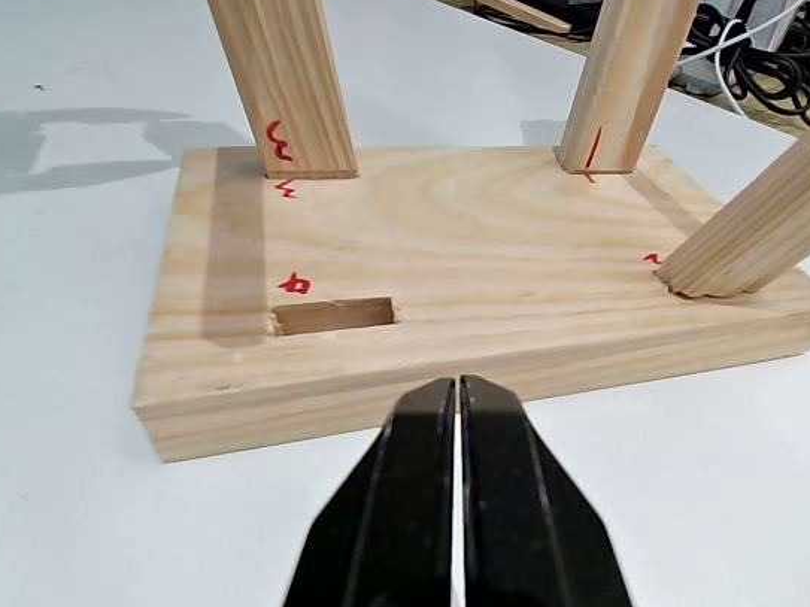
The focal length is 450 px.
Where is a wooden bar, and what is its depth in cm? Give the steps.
Position in the image: (270, 21)
Opposite edges: (237, 85), (333, 64)
Size in the image = √((333 − 237)² + (85 − 64)²) = 98 px
Real size ≈ 3.7 cm
Distance from the camera = focal length × real size / size in the image = 450 × 3.7 / 98 = 17.0 cm
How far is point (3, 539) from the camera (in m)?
0.106
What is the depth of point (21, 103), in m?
0.247
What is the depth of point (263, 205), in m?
0.174
